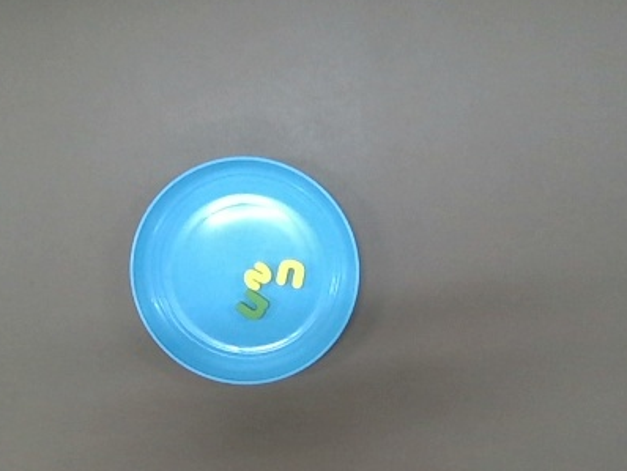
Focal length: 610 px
camera range to the point at column 383, row 215 (millimetres): 544
camera range to the point at column 612, row 293 (millimetres): 551
camera range to the point at column 112, row 449 (millimetres): 553
camera range to the point at column 101, row 147 (millimetres): 538
camera range to the point at column 43, row 399 (millimetres): 550
camera range to the point at column 276, row 344 (millimetres): 543
estimated depth of the point at column 118, row 270 (millimetres): 544
